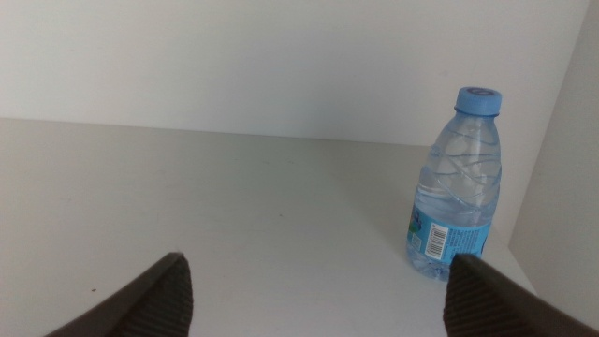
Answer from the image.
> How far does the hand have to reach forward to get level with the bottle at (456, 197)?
20.9 cm.
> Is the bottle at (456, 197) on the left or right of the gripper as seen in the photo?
Right.
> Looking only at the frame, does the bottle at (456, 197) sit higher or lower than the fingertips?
Higher.
